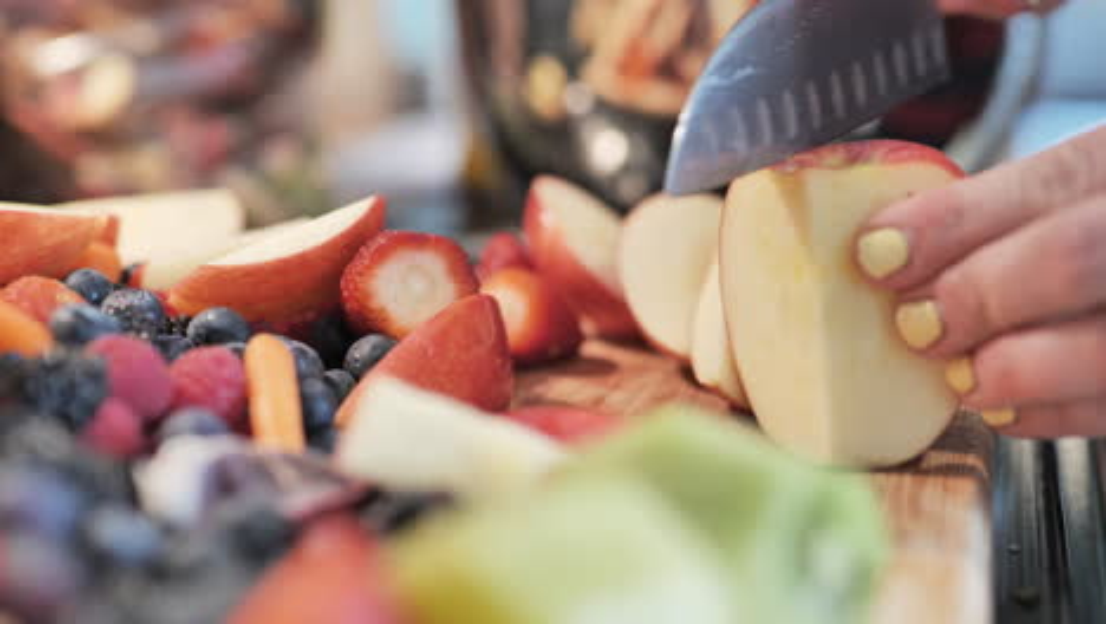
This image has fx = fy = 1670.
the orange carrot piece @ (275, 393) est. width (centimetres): 1
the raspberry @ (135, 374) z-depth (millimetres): 343
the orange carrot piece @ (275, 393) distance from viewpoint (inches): 14
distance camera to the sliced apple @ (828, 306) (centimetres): 38
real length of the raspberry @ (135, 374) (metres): 0.02
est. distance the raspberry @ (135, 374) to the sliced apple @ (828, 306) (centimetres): 15
